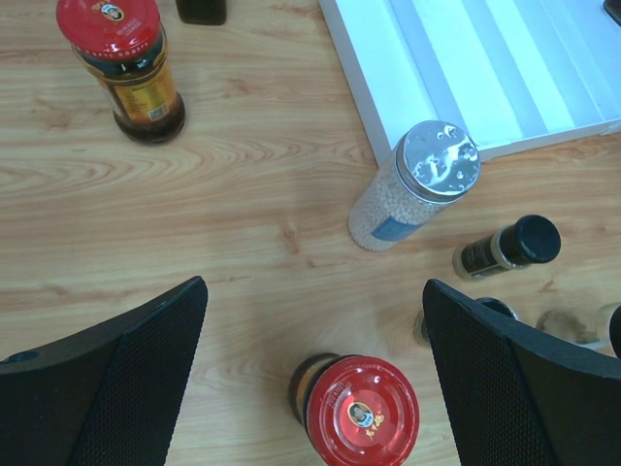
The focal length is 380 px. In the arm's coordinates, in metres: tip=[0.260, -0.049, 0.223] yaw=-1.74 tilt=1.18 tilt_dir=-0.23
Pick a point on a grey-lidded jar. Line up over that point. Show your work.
Grey-lidded jar: at (432, 169)
Going straight down, the gripper lands at: (282, 328)
Offset right in the picture ≈ 0.086 m
Offset up in the picture ≈ 0.093 m
Picture right, in the arm's axes = (cos(yaw), sin(yaw)) = (cos(-1.74), sin(-1.74)) = (-0.168, -0.986)
Picture up, in the arm's axes = (-sin(yaw), cos(yaw)) = (0.986, -0.168)
Move = offset right · picture right + offset up · picture up = 0.086 · (-0.168, -0.986) + 0.093 · (0.986, -0.168) = (0.077, -0.100) m
Target = tip + move = (0.260, -0.049) + (0.077, -0.100) = (0.337, -0.149) m
Distance to move = √(0.077² + (-0.100)²) = 0.126 m
Lined up before the move (within 0.02 m)? 0.126 ≥ 0.02, so no
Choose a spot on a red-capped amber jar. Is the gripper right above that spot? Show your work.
Red-capped amber jar: at (117, 36)
Going straight down, the gripper lands at: (282, 328)
Offset right in the picture ≈ -0.127 m
Offset up in the picture ≈ 0.180 m
Picture right, in the arm's axes = (cos(yaw), sin(yaw)) = (cos(-1.74), sin(-1.74)) = (-0.168, -0.986)
Picture up, in the arm's axes = (-sin(yaw), cos(yaw)) = (0.986, -0.168)
Move = offset right · picture right + offset up · picture up = -0.127 · (-0.168, -0.986) + 0.180 · (0.986, -0.168) = (0.199, 0.095) m
Target = tip + move = (0.260, -0.049) + (0.199, 0.095) = (0.459, 0.046) m
Distance to move = √(0.199² + 0.095²) = 0.221 m
Lined up (within 0.02 m)? 0.221 ≥ 0.02, so no
